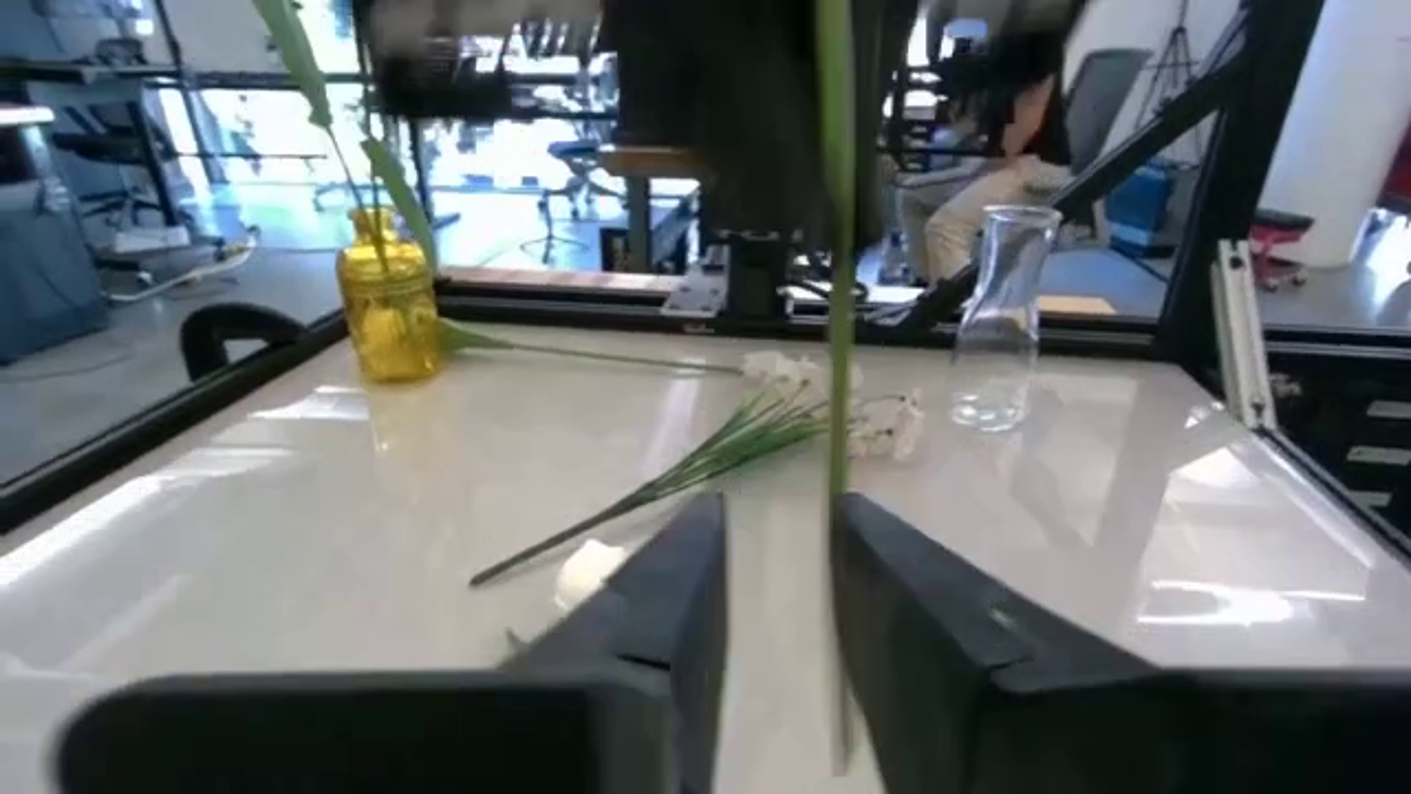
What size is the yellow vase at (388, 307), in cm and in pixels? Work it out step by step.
Actual size ≈ 12.7 cm
Edges: (375, 207), (398, 380)
Size in pixels = sqrt((398 - 375)^2 + (380 - 207)^2) = 175 px
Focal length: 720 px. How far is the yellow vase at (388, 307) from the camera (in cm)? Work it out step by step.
Depth = focal length * actual size / size in pixels = 720 * 12.7 / 175 = 52.3 cm
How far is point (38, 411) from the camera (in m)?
2.254
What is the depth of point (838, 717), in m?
0.275
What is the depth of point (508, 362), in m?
0.583
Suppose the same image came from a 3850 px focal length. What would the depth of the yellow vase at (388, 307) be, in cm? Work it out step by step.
Depth = focal length * actual size / size in pixels = 3850 * 12.7 / 175 = 279.4 cm
